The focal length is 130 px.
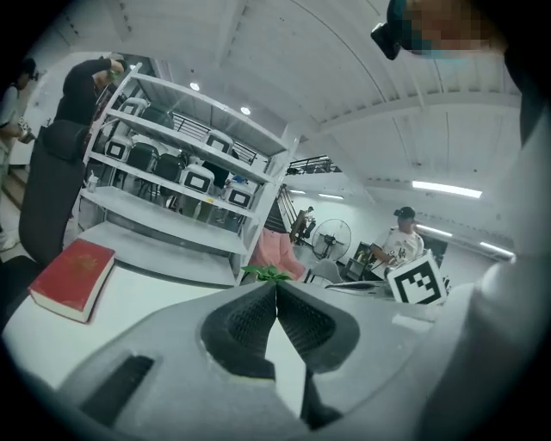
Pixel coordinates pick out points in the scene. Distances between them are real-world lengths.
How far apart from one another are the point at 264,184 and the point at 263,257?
0.969 meters

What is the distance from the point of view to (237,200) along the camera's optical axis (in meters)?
1.436

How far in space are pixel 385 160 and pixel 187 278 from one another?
375.9 centimetres

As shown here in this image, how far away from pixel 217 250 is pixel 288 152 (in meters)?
1.738

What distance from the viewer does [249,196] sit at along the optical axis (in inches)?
59.59

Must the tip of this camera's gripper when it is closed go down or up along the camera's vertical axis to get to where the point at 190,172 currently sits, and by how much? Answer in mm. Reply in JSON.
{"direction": "up", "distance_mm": 488}

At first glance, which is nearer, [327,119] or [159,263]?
[159,263]

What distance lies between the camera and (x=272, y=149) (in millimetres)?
1563

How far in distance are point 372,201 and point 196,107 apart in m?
4.774

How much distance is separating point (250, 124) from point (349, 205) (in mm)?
4554

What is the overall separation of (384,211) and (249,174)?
4.284 m

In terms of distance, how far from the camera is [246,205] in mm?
1514

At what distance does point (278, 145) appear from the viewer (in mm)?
1373

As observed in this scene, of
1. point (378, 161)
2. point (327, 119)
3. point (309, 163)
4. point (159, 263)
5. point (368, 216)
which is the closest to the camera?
point (159, 263)

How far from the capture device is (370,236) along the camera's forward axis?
11.907 ft

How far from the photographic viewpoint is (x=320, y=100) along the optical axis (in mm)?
1524

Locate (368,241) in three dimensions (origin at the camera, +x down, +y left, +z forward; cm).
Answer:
(76.6, -296.8, 364.7)

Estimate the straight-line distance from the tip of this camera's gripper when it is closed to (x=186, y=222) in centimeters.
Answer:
167.8

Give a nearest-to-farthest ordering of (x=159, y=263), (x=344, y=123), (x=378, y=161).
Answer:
(x=159, y=263) → (x=344, y=123) → (x=378, y=161)

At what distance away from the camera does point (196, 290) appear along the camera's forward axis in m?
0.396

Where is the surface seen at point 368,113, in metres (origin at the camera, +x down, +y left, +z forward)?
(-1.360, -1.209, 1.197)

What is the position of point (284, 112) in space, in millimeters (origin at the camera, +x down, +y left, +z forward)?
(-1762, -147, 1823)

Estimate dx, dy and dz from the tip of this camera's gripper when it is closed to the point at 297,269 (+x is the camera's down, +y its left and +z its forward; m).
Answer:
(0.658, -0.293, 1.607)

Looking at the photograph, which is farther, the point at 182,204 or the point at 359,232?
the point at 359,232

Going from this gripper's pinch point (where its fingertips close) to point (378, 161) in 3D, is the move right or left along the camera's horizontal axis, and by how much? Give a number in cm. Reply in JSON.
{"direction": "right", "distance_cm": 215.9}

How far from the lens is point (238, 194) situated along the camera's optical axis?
1.434 m

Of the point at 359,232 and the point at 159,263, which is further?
the point at 359,232
